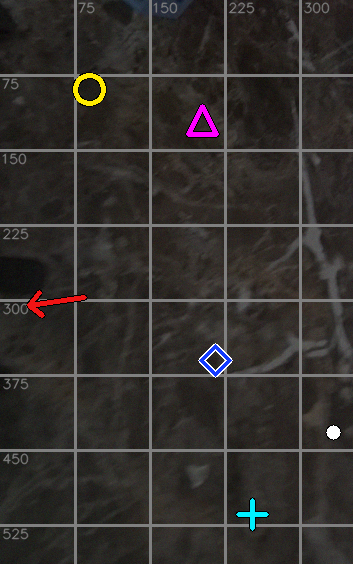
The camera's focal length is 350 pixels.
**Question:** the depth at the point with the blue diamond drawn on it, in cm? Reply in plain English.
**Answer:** The point with the blue diamond drawn on it appears at a camera distance of 19.4 cm.

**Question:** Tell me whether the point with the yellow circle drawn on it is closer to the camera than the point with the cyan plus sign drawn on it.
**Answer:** Yes.

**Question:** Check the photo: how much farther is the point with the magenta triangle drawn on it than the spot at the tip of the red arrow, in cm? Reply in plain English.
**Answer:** How much farther the point with the magenta triangle drawn on it is than the spot at the tip of the red arrow from the camera: 4.0 cm.

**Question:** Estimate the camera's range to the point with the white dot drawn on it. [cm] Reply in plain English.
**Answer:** From where the picture was taken, the point with the white dot drawn on it is about 23.1 cm away.

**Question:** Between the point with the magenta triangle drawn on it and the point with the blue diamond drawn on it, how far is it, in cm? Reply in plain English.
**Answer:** Measured point to point, the point with the blue diamond drawn on it and the point with the magenta triangle drawn on it are 13.6 cm apart.

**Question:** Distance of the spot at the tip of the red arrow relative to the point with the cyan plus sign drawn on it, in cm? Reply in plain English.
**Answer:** The direct distance between the point with the cyan plus sign drawn on it and the spot at the tip of the red arrow works out to 14.7 cm.

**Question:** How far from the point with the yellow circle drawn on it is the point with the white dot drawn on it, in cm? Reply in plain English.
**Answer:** Taking depth into account, the point with the white dot drawn on it and the point with the yellow circle drawn on it are 23.7 cm apart.

